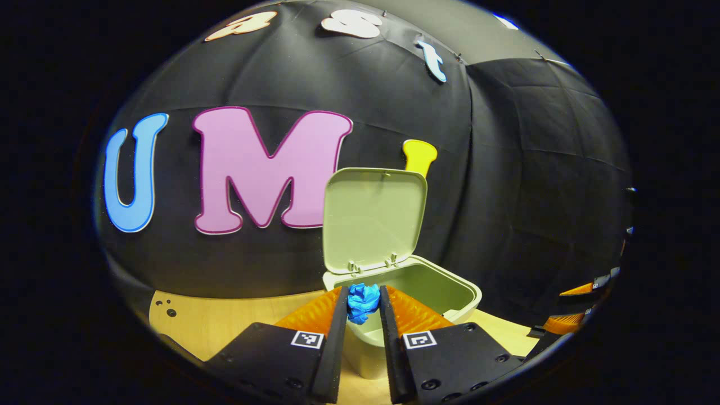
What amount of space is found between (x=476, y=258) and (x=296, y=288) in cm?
80.1

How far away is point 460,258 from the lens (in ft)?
2.54

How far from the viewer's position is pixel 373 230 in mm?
290

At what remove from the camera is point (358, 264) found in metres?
0.29

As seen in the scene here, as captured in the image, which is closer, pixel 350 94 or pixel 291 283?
pixel 350 94

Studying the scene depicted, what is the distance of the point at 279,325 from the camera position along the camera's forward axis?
0.07 meters

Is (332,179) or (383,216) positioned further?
(383,216)

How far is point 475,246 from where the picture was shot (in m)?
0.73

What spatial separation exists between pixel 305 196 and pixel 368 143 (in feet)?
0.71

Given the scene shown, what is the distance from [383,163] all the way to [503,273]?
78.8 cm

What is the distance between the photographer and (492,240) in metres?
0.67

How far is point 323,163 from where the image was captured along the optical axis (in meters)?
0.38

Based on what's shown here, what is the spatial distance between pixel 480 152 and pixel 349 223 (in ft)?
2.61

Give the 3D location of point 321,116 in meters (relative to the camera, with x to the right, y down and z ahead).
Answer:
(-0.086, -0.230, 0.349)

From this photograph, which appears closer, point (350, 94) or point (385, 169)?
point (385, 169)

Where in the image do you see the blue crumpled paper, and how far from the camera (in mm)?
(363, 301), 116 mm

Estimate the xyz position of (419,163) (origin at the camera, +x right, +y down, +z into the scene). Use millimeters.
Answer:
(189, -157, 533)

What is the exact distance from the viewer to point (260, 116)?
0.926 feet

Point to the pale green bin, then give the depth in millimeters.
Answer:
(450, 295), 249 millimeters
